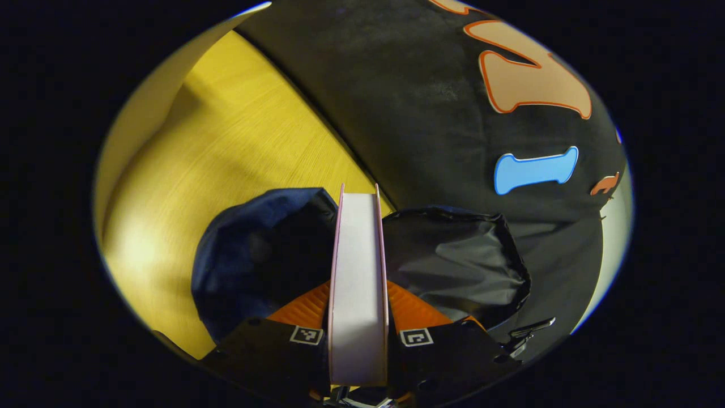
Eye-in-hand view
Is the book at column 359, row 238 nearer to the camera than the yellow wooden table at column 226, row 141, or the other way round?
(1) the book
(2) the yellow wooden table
(1)
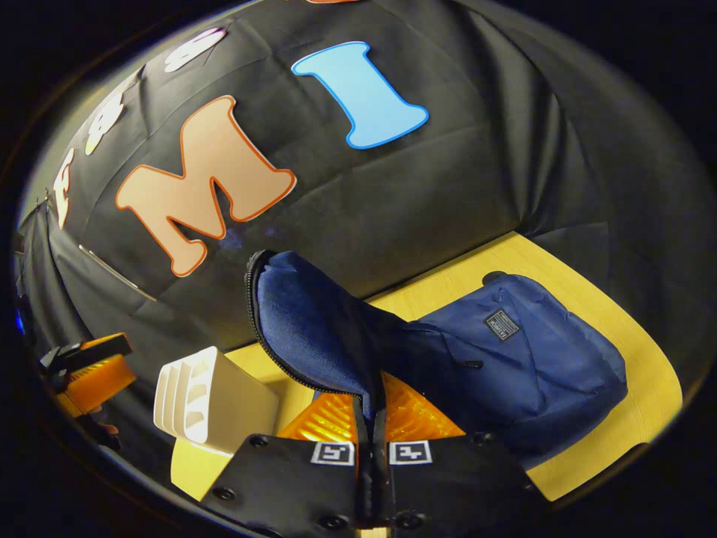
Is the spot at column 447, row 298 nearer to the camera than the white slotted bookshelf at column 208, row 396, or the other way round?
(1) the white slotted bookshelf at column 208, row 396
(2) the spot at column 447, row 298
(1)
